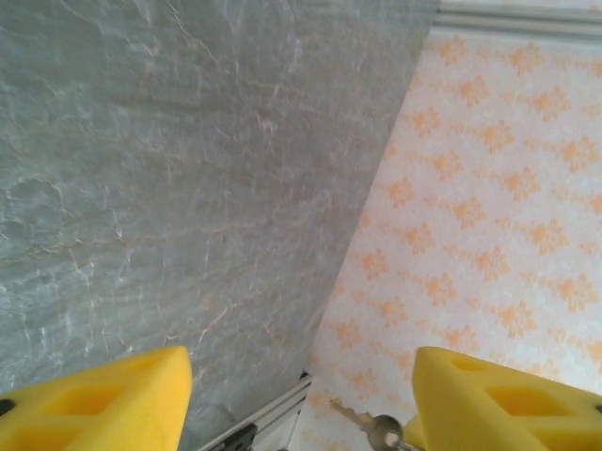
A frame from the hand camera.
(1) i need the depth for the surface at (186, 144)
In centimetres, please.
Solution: approx. 24.2 cm
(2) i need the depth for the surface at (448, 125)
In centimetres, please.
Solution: approx. 68.1 cm
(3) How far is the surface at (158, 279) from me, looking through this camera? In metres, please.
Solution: approx. 0.261 m
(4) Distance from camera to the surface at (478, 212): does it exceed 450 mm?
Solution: yes
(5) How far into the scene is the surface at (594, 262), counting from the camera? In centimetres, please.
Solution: approx. 56.7 cm
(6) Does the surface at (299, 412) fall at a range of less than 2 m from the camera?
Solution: yes
